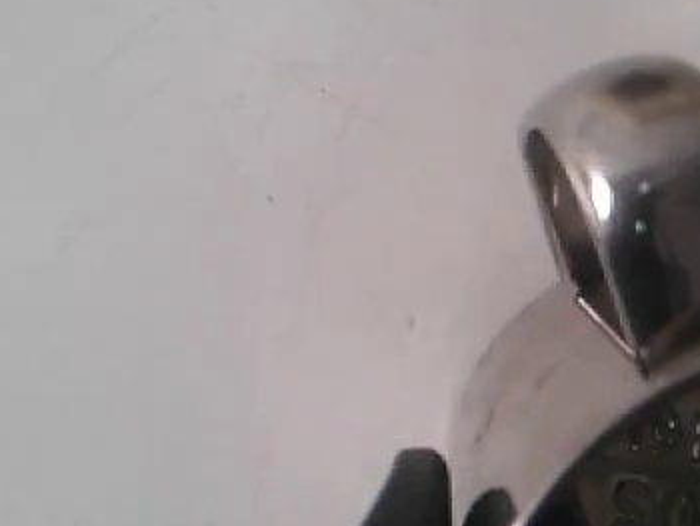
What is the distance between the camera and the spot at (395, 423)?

Around 6.7 inches.

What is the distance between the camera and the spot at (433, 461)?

Around 4.5 inches.

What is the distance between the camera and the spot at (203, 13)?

Around 6.5 inches.

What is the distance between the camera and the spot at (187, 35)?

Around 6.5 inches.

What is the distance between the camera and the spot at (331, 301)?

Around 6.6 inches.

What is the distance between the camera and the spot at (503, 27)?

Around 6.8 inches.

